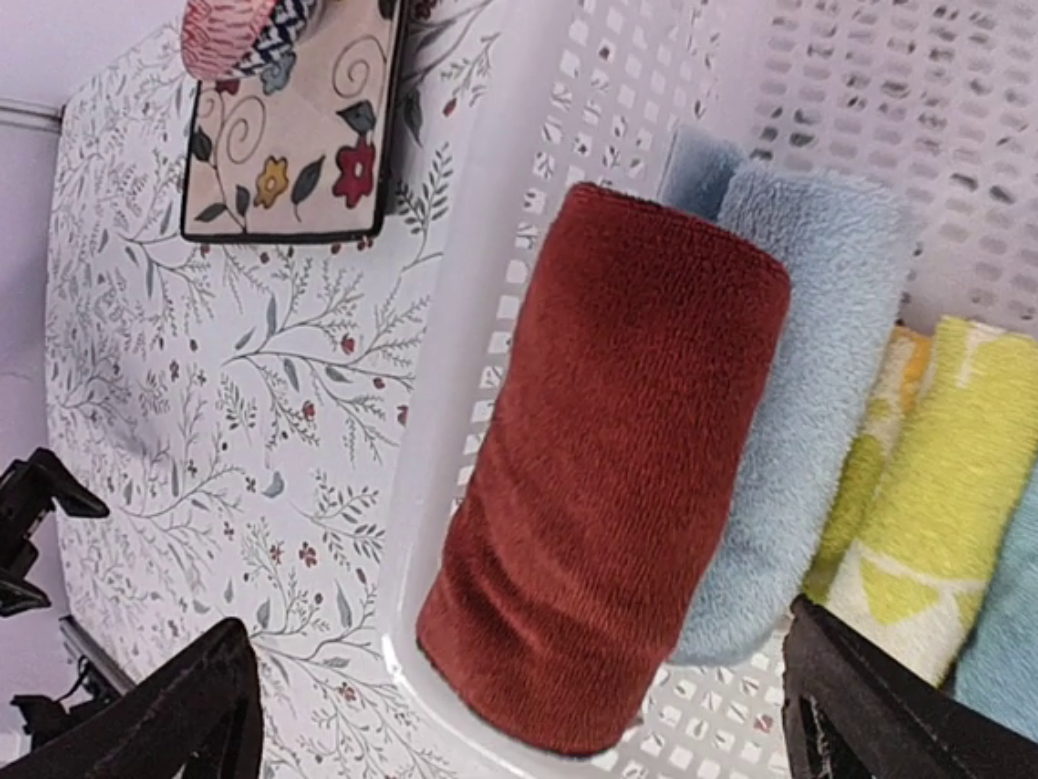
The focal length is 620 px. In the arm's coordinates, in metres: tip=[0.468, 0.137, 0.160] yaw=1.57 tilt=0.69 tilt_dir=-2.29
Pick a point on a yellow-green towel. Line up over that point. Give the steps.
Yellow-green towel: pixel (914, 573)
Spot straight below the gripper: (629, 564)
Gap right in the image ≈ 0.069 m
Gap up in the image ≈ -0.018 m
Image right, in the arm's axes = (cos(yaw), sin(yaw)) = (cos(1.57), sin(1.57)) = (0.001, 1.000)
Image up, in the arm's axes = (-sin(yaw), cos(yaw)) = (-1.000, 0.001)
Move = gap right × image right + gap up × image up = 0.069 × (0.001, 1.000) + (-0.018) × (-1.000, 0.001) = (0.018, 0.069) m
New position = tip + move = (0.468, 0.137) + (0.018, 0.069) = (0.486, 0.206) m
Length of the move = √(0.018² + 0.069²) = 0.071 m
Lined up before the move (within 0.02 m)? 0.071 ≥ 0.02, so no
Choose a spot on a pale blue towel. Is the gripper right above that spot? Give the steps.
Pale blue towel: pixel (836, 230)
Spot straight below the gripper: (629, 564)
Gap right in the image ≈ 0.044 m
Gap up in the image ≈ 0.078 m
Image right, in the arm's axes = (cos(yaw), sin(yaw)) = (cos(1.57), sin(1.57)) = (0.001, 1.000)
Image up, in the arm's axes = (-sin(yaw), cos(yaw)) = (-1.000, 0.001)
Move = gap right × image right + gap up × image up = 0.044 × (0.001, 1.000) + 0.078 × (-1.000, 0.001) = (-0.078, 0.044) m
New position = tip + move = (0.468, 0.137) + (-0.078, 0.044) = (0.390, 0.181) m
Length of the move = √((-0.078)² + 0.044²) = 0.090 m
Lined up (within 0.02 m)? 0.090 ≥ 0.02, so no
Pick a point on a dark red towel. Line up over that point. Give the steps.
Dark red towel: pixel (586, 531)
Spot straight below the gripper: (629, 564)
Gap right in the image ≈ -0.010 m
Gap up in the image ≈ 0.007 m
Image right, in the arm's axes = (cos(yaw), sin(yaw)) = (cos(1.57), sin(1.57)) = (0.001, 1.000)
Image up, in the arm's axes = (-sin(yaw), cos(yaw)) = (-1.000, 0.001)
Move = gap right × image right + gap up × image up = -0.010 × (0.001, 1.000) + 0.007 × (-1.000, 0.001) = (-0.007, -0.010) m
New position = tip + move = (0.468, 0.137) + (-0.007, -0.010) = (0.461, 0.127) m
Length of the move = √((-0.007)² + (-0.010)²) = 0.012 m
Lined up before the move (within 0.02 m)? 0.012 < 0.02, so yes
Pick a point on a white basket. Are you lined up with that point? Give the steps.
White basket: pixel (905, 44)
Spot straight below the gripper: (629, 564)
Gap right in the image ≈ 0.079 m
Gap up in the image ≈ 0.160 m
Image right, in the arm's axes = (cos(yaw), sin(yaw)) = (cos(1.57), sin(1.57)) = (0.001, 1.000)
Image up, in the arm's axes = (-sin(yaw), cos(yaw)) = (-1.000, 0.001)
Move = gap right × image right + gap up × image up = 0.079 × (0.001, 1.000) + 0.160 × (-1.000, 0.001) = (-0.160, 0.079) m
New position = tip + move = (0.468, 0.137) + (-0.160, 0.079) = (0.308, 0.216) m
Length of the move = √((-0.160)² + 0.079²) = 0.178 m
Lined up (within 0.02 m)? 0.178 ≥ 0.02, so no
